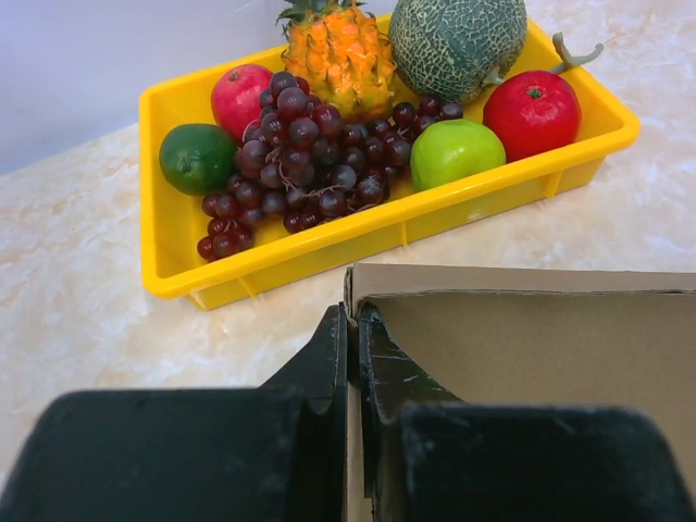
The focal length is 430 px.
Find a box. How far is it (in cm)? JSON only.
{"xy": [504, 336], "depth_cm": 17.1}
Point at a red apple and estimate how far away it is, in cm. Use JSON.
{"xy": [235, 106], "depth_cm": 37.5}
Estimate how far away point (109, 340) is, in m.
0.339
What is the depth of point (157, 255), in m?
0.302
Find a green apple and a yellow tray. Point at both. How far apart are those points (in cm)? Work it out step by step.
Green apple: pixel (455, 149), depth ≈ 30.8 cm
Yellow tray: pixel (281, 258), depth ≈ 28.9 cm
Gap across the image ≈ 14.6 cm
Depth gap = 30.8 − 28.9 = 1.9 cm
Distance = √(gap across the image² + depth gap²) = √(14.6² + 1.9²) = 14.7 cm
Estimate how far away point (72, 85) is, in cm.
43.7
